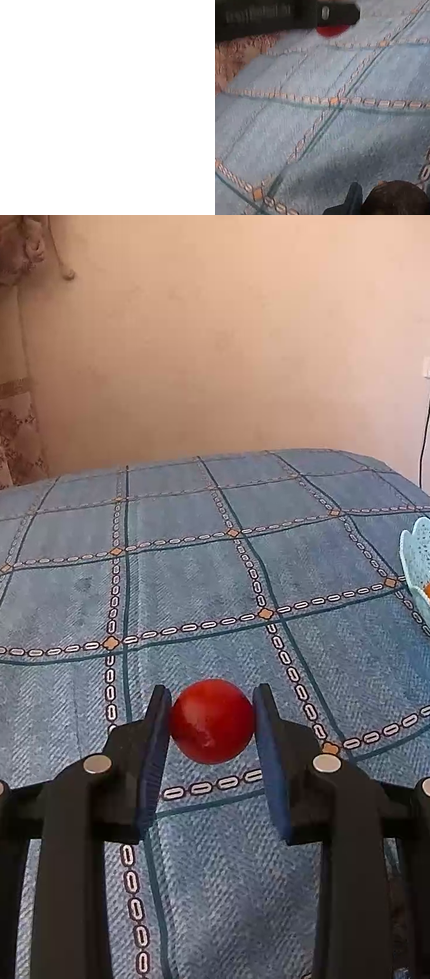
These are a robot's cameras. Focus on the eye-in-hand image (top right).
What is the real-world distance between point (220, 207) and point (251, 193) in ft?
0.161

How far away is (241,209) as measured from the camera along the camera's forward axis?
7.39 inches

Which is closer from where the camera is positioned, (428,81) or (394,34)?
(428,81)

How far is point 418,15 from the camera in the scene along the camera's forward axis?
347 mm

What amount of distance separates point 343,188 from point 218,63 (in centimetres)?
54.5

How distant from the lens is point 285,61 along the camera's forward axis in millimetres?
423

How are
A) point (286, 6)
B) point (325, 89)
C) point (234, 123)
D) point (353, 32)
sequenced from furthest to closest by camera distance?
1. point (353, 32)
2. point (234, 123)
3. point (325, 89)
4. point (286, 6)

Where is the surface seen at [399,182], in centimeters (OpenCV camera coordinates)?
(3.8, 3.8, 10.4)

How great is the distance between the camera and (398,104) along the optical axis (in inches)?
7.72

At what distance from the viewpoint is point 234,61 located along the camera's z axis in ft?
2.041

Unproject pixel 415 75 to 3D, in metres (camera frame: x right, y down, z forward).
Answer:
(0.096, -0.035, 0.218)

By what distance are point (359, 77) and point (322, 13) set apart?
15.2cm

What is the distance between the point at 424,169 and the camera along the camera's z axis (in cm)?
13.4

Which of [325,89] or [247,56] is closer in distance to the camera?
[325,89]

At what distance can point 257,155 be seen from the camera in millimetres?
239

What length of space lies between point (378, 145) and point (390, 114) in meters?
0.037

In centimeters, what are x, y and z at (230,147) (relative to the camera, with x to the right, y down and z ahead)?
(-13.1, 4.8, 28.7)

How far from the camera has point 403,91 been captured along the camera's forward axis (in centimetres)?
20.8

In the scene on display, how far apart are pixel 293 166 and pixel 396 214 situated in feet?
0.407

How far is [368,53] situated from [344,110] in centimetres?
11.8

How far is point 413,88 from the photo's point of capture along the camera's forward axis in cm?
20.3

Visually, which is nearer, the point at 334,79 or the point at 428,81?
the point at 428,81

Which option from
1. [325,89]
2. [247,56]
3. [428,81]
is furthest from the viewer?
[247,56]
